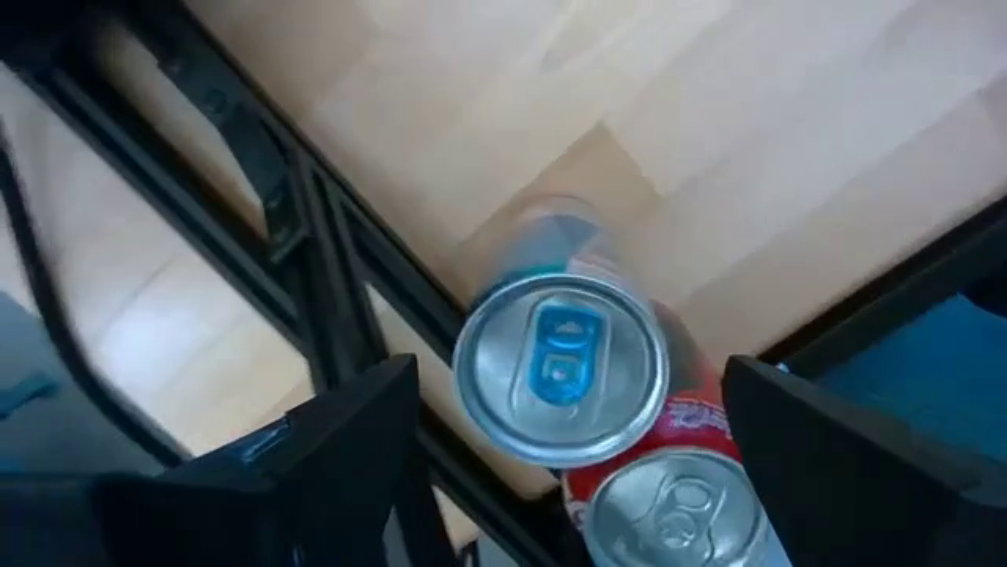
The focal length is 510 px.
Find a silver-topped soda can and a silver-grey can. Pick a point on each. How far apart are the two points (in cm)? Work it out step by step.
Silver-topped soda can: at (560, 352), depth ≈ 12.8 cm
Silver-grey can: at (677, 514), depth ≈ 14.6 cm
Offset in the image plane ≈ 6.0 cm
Depth offset = 14.6 - 12.8 = 1.8 cm
Total distance = √(offset in the image plane² + depth offset²) = √(6.0² + 1.8²) = 6.3 cm
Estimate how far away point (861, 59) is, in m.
0.214
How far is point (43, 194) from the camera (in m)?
0.261
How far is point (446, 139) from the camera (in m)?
0.238
